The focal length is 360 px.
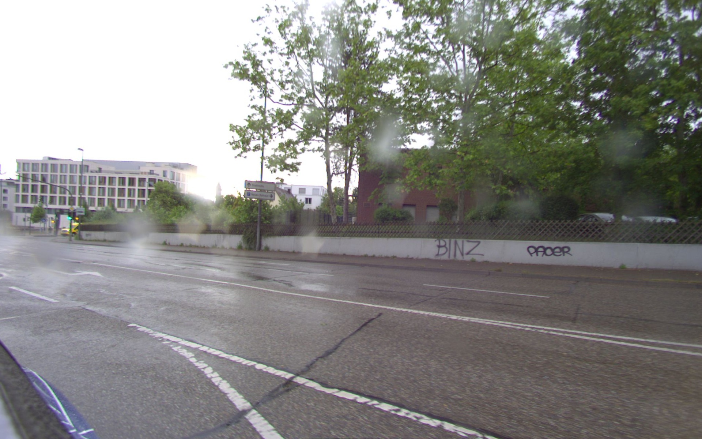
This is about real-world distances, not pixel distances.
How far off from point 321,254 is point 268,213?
628 centimetres

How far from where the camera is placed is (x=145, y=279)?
10020 mm

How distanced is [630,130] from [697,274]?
14.3ft

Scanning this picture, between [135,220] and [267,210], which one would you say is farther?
[135,220]

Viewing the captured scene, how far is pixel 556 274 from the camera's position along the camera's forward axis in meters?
10.7

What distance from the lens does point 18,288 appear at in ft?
27.6

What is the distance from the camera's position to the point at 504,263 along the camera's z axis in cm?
1363

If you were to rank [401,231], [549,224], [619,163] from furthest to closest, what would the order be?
[401,231] > [549,224] > [619,163]

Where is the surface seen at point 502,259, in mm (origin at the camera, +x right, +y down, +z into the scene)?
(6033, 1525, 14012)

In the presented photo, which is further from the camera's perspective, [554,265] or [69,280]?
[554,265]

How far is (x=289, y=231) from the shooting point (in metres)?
20.7

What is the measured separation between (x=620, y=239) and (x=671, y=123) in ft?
12.5

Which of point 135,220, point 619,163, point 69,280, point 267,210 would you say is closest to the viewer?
point 69,280

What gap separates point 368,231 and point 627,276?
1255 centimetres

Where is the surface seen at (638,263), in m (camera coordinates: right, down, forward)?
(9.36, 1.42, 11.65)

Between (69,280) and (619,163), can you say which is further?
(619,163)

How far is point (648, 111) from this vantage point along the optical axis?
415 inches

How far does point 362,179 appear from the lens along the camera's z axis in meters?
34.9

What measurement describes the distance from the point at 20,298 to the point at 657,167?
19.3 m

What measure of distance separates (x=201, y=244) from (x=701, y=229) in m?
25.9

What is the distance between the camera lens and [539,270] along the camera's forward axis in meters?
11.8

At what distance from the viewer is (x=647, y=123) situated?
10381 mm

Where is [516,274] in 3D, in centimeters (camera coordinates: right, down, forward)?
(534, 170, 1140)
